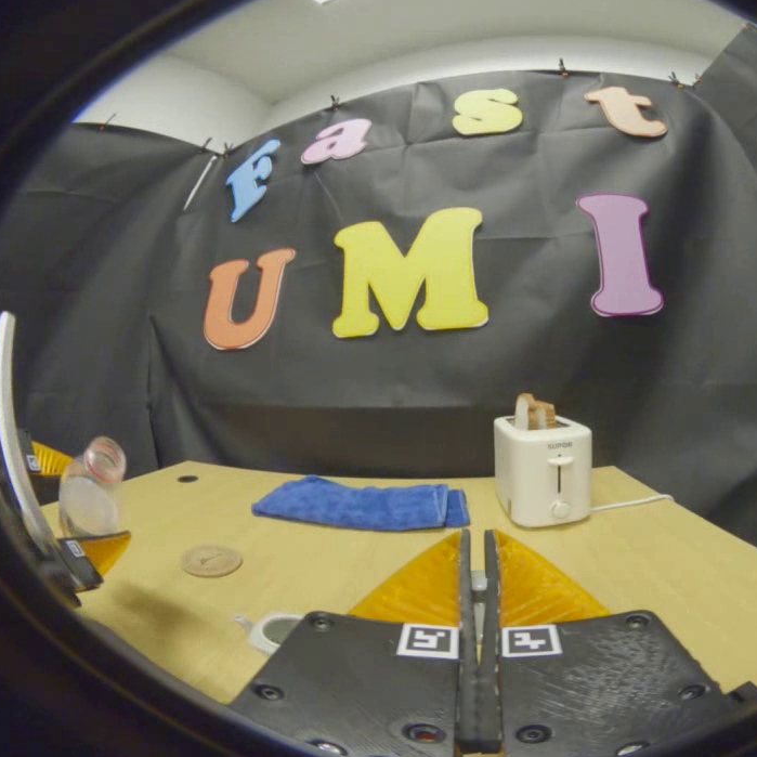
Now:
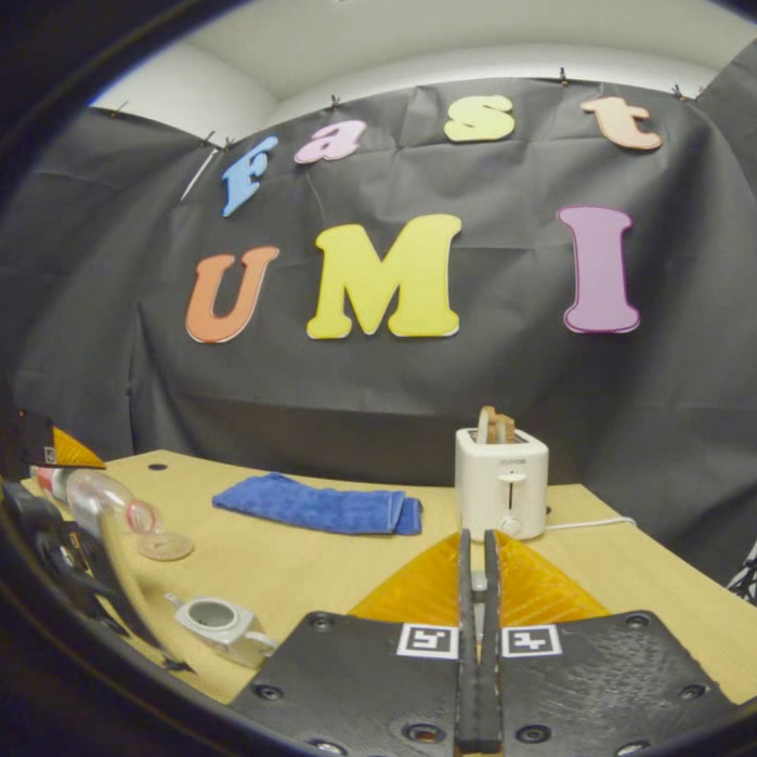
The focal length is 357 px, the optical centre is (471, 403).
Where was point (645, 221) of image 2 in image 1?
[660, 206]
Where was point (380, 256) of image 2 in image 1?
[402, 251]
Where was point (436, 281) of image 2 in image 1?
[462, 273]
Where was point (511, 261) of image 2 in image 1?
[534, 250]
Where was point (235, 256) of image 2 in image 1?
[249, 260]
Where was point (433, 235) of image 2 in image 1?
[455, 228]
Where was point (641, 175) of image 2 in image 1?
[651, 162]
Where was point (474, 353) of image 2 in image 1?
[506, 342]
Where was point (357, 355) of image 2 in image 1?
[387, 351]
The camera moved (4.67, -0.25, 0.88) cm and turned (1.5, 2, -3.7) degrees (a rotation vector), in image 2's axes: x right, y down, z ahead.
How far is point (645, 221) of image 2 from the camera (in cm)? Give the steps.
In image 1: (660, 206)
Lens distortion: too large to triangulate
Depth by eye ≈ 60.2 cm
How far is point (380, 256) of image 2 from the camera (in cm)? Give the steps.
In image 1: (402, 251)
Lens distortion: too large to triangulate
Depth by eye ≈ 71.8 cm
